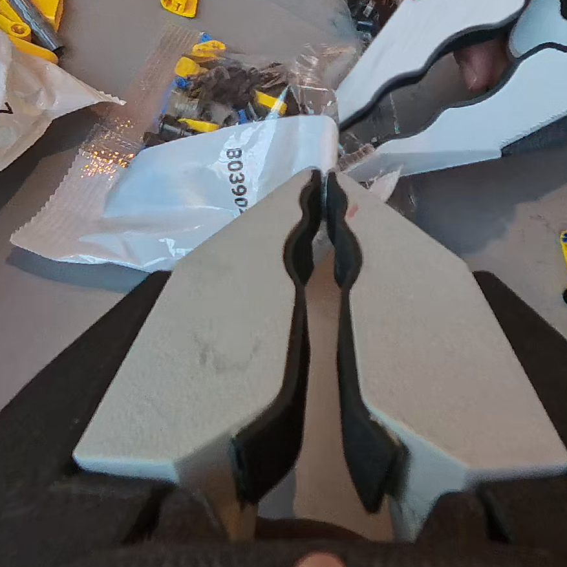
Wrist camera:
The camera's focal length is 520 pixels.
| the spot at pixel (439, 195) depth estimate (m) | 0.237 |
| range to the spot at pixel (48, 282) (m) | 0.170 |
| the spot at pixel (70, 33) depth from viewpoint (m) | 0.204 |
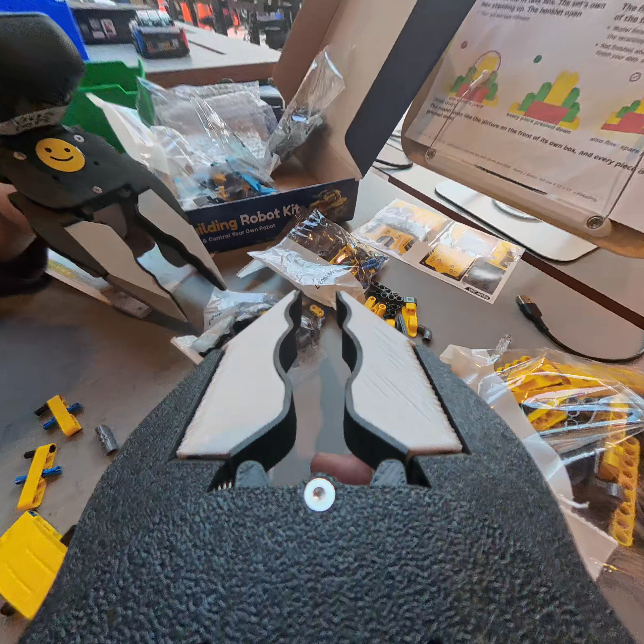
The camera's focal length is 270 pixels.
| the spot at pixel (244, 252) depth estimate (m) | 0.339 |
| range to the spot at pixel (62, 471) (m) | 0.188 |
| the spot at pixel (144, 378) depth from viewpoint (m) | 0.232 |
